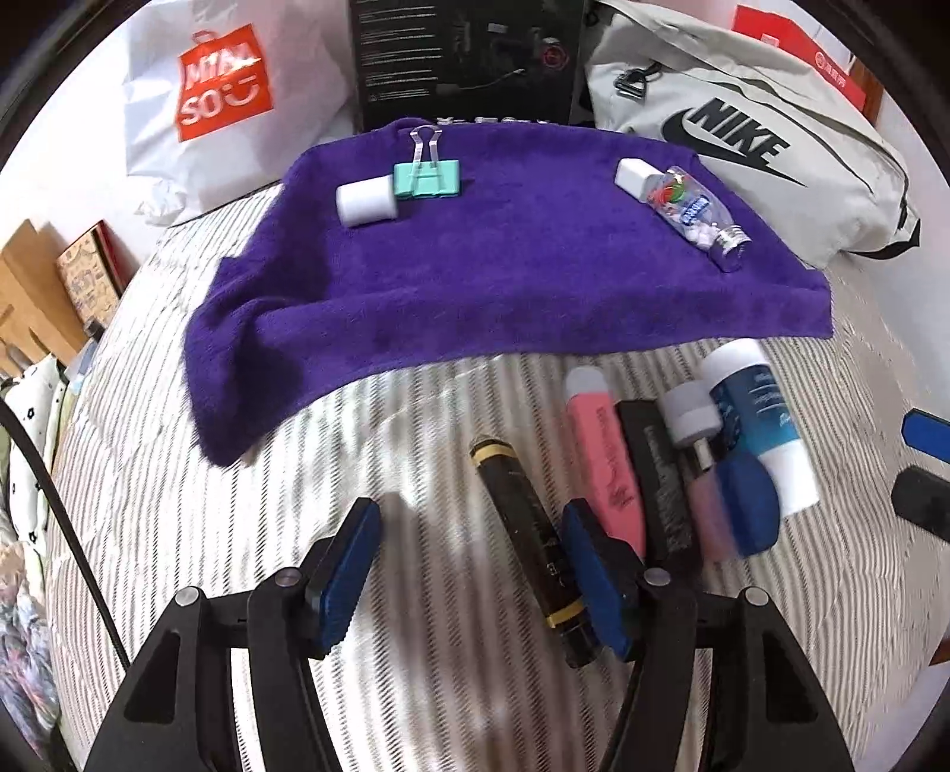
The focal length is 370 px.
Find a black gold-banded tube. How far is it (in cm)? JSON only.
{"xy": [517, 505], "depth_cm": 11.3}
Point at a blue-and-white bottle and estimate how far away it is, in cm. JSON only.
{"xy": [760, 416], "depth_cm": 10.6}
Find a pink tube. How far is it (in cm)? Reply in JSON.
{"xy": [603, 452], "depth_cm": 12.2}
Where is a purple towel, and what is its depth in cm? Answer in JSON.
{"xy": [505, 285], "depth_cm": 12.5}
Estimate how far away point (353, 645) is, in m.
0.100
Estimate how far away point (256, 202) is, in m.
0.241
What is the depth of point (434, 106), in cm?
25.4
